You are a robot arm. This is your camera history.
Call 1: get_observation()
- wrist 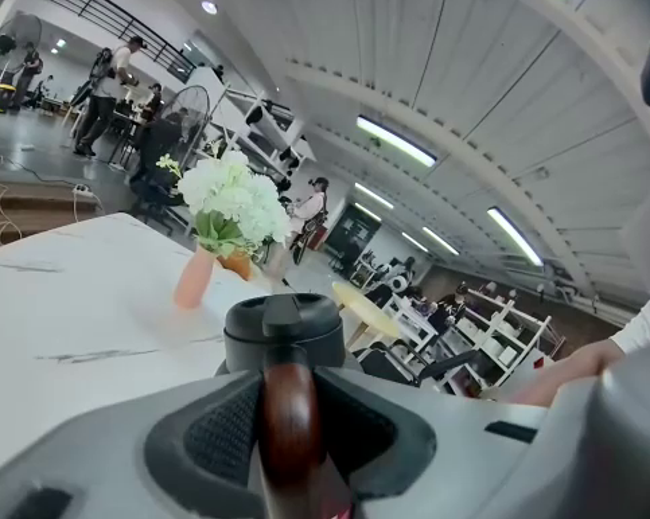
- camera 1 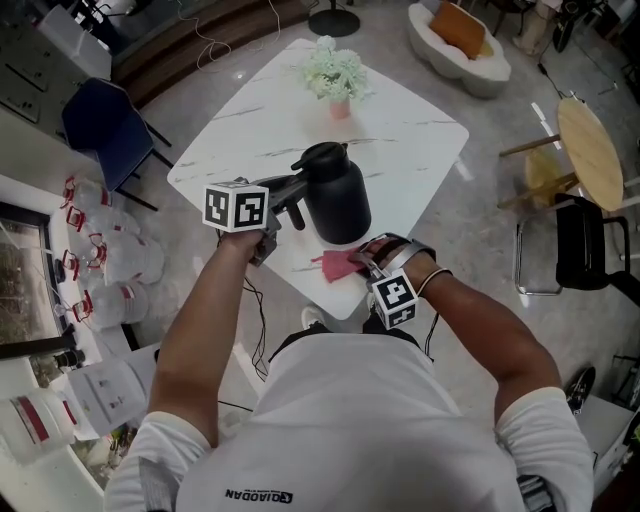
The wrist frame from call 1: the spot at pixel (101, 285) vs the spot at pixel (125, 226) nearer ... The spot at pixel (101, 285)
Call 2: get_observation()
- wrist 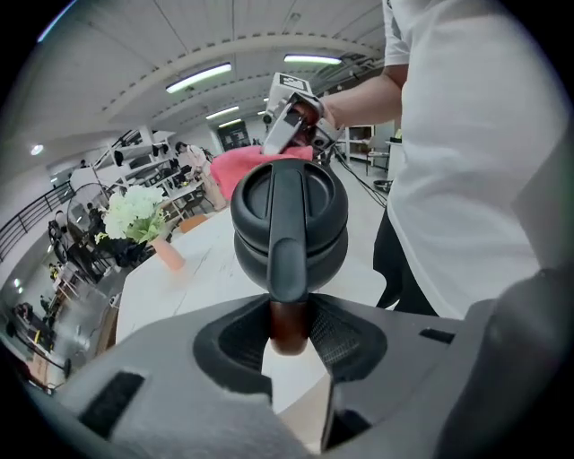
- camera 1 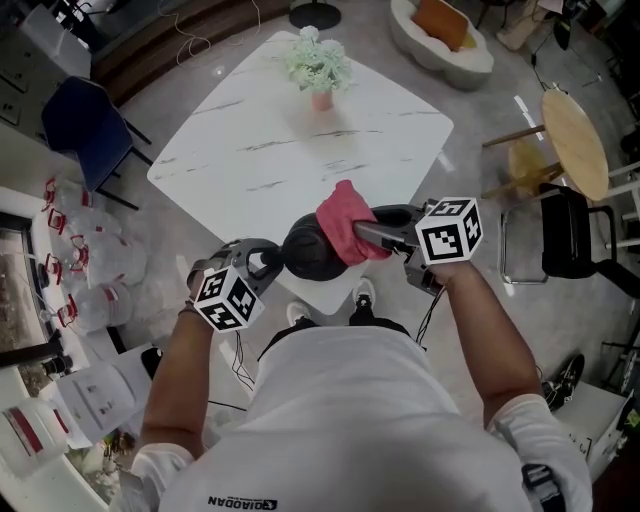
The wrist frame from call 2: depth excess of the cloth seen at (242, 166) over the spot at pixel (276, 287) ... 79 mm
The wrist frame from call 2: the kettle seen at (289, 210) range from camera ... 97 mm
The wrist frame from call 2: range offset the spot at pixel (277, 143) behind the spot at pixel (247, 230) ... 66 mm
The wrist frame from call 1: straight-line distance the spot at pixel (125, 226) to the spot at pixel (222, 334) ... 416 mm
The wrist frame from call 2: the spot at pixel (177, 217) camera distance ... 1979 mm
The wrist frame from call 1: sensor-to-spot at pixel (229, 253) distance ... 281 mm
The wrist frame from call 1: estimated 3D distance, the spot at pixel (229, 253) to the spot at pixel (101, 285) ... 243 mm
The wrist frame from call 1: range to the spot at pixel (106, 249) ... 278 mm
